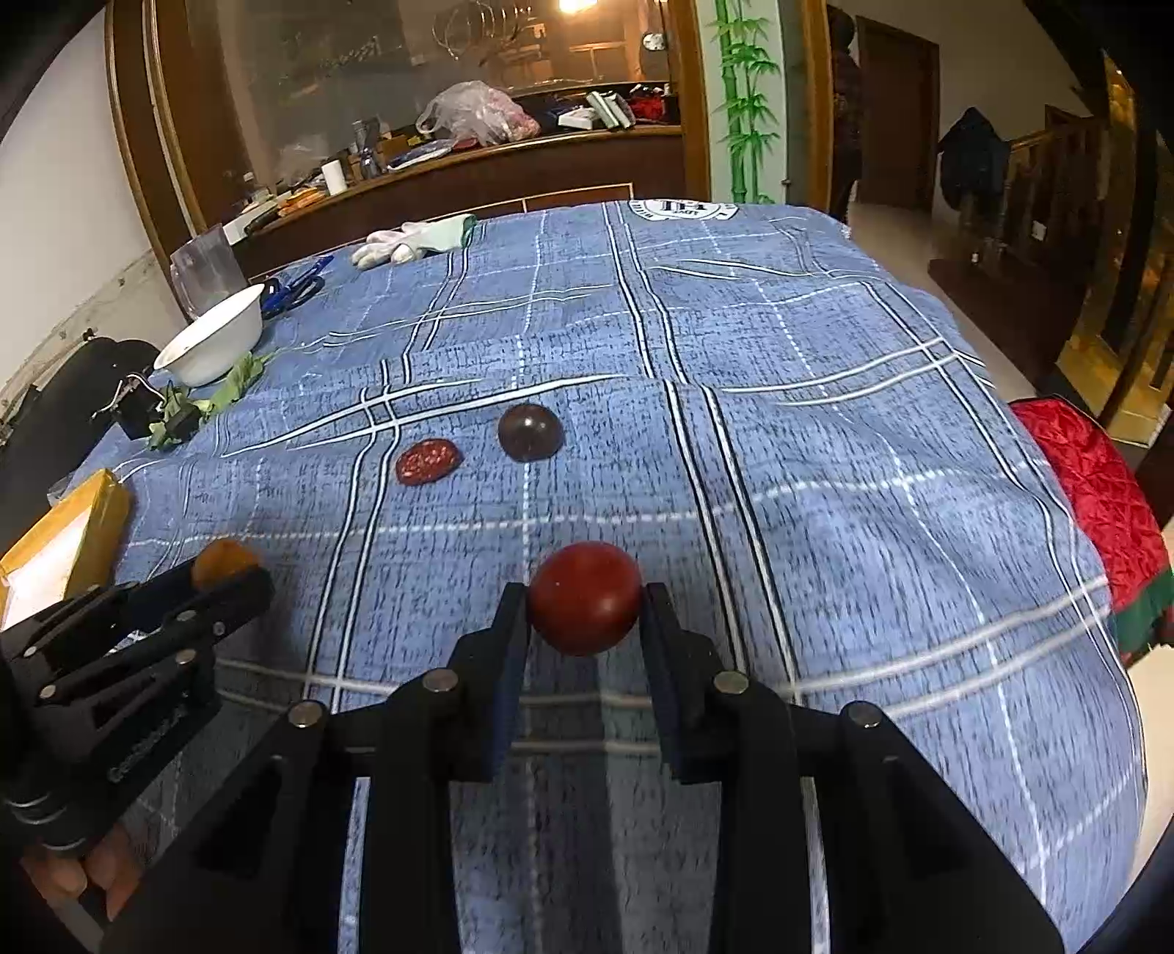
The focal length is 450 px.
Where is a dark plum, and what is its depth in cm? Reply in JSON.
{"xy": [528, 432], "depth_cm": 18.9}
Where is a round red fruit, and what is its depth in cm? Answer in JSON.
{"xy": [585, 608], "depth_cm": 10.3}
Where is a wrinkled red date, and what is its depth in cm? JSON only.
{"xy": [429, 461], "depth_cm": 19.5}
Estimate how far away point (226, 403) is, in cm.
28.0
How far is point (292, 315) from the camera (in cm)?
40.3
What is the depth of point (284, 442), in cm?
23.0
